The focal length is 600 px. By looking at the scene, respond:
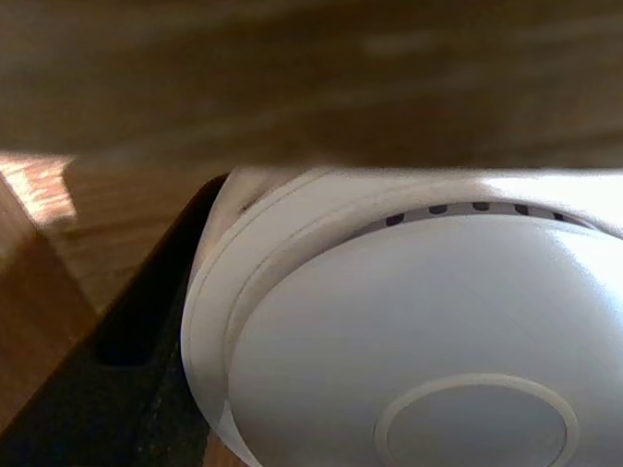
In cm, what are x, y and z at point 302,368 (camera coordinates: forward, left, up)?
(7.9, 0.1, -1.7)

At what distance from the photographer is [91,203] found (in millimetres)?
142

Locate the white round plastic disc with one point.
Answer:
(474, 352)

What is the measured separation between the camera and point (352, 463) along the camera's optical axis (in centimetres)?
8.8

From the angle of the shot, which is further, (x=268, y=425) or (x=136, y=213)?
(x=136, y=213)

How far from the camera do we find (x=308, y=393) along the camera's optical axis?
8.1 cm

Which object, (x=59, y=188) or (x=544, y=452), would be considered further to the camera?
(x=59, y=188)

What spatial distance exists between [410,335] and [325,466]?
2.9 centimetres

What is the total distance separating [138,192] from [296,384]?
2.96 inches

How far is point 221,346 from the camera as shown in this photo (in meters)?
0.08

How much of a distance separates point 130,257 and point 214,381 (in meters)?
0.07

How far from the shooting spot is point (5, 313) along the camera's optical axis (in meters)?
0.14

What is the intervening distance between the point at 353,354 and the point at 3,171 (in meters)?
0.10

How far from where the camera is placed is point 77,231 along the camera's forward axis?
147 millimetres

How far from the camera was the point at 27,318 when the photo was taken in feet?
0.47

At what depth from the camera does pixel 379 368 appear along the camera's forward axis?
77mm

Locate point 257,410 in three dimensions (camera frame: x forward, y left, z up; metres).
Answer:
(0.085, 0.007, -0.024)
